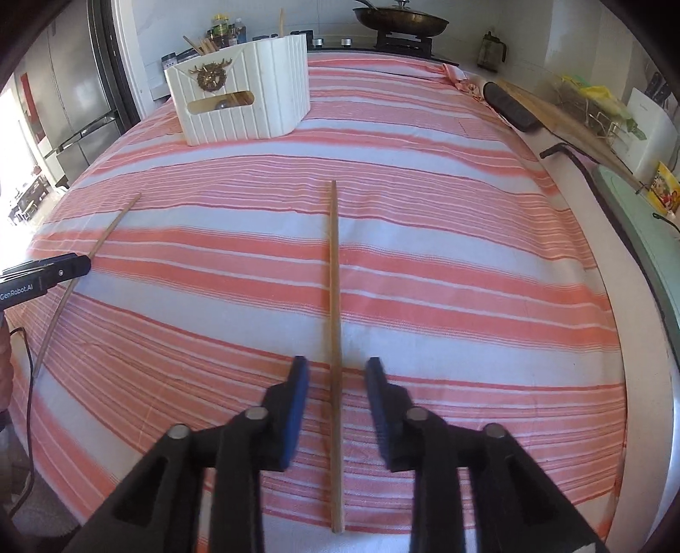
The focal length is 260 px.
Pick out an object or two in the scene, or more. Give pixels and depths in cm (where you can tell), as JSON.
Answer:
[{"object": "holder", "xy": [242, 106], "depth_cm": 22.1}, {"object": "pan", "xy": [399, 18]}]

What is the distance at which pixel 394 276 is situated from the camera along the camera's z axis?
15.7cm

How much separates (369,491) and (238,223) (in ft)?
0.63

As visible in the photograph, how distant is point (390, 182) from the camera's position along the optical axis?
20.7 centimetres

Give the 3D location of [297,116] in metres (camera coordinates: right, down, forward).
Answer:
(-0.047, -0.220, 0.268)

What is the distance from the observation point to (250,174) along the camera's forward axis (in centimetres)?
21.7

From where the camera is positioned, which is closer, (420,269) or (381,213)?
(420,269)

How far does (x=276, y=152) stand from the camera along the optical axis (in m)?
0.24

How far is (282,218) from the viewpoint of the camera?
0.18 metres

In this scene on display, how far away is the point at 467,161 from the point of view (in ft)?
0.75

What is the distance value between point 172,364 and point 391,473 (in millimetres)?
130

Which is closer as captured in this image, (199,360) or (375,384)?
(375,384)

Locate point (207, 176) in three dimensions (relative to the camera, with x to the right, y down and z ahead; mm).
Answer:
(-131, -120, 224)

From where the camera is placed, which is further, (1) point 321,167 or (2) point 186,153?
(2) point 186,153

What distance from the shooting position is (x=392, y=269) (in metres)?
0.16

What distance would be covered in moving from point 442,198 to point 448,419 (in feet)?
0.56

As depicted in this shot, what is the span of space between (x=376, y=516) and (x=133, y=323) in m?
0.18

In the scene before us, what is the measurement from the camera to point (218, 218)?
0.617ft
